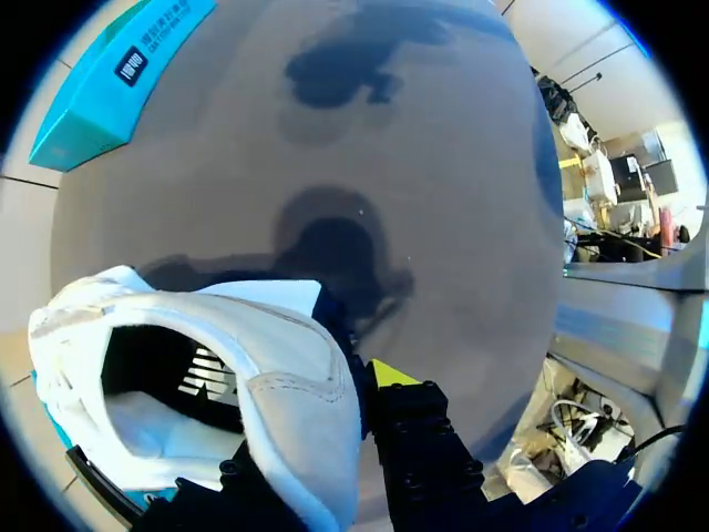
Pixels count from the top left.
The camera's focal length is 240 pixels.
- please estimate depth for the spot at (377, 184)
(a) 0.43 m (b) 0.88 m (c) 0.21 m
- c
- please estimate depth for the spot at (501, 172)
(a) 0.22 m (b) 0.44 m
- a
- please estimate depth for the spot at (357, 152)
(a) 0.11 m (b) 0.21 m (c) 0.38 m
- b
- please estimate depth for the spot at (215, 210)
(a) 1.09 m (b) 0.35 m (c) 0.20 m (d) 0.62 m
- c
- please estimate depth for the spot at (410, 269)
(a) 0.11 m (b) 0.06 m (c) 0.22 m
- c
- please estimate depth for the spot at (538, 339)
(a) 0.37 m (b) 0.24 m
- b
